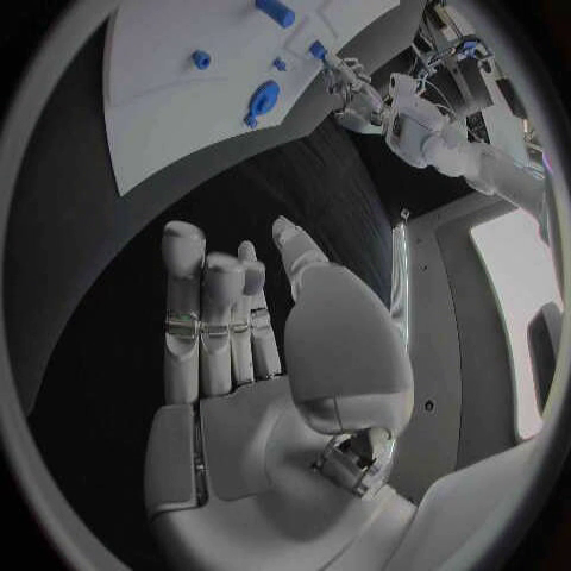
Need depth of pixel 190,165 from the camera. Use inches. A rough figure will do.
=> ~9in
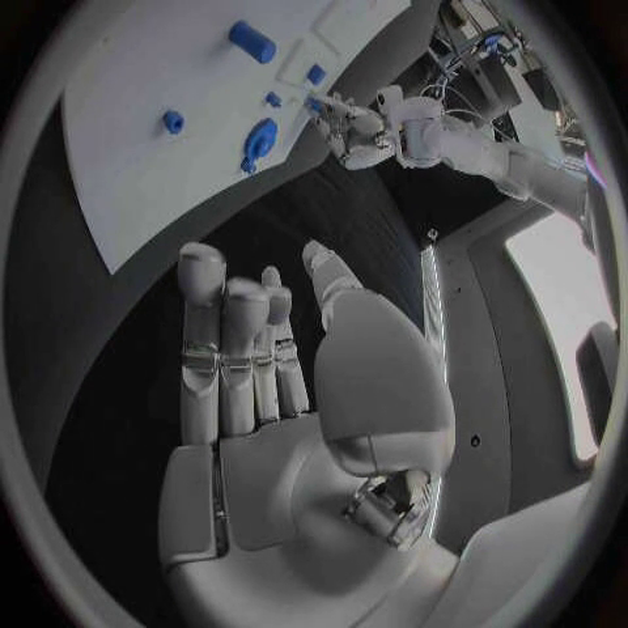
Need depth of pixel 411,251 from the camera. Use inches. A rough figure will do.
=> ~76in
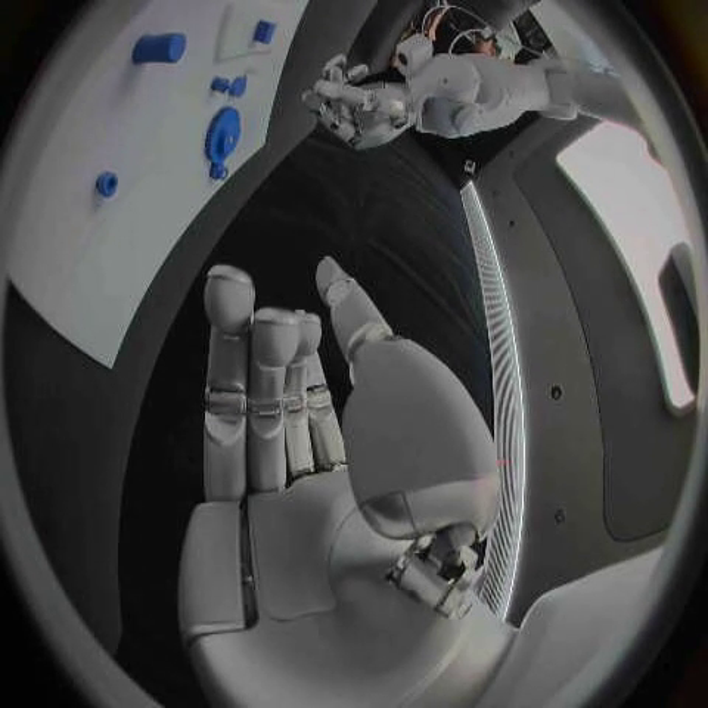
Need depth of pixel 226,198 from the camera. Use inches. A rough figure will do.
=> ~10in
